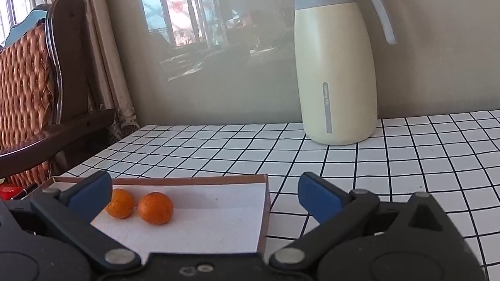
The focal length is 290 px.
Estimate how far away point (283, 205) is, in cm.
31.8
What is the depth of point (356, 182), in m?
0.32
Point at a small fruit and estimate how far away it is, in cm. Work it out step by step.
Position in the image: (155, 208)
Edges: (137, 208), (173, 208)
Span in pixels = 173 - 137 = 36 px
Real span: about 4.3 cm
Depth = focal length * real span / span in pixels = 290 * 4.3 / 36 = 34.6 cm
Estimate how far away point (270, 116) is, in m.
0.61
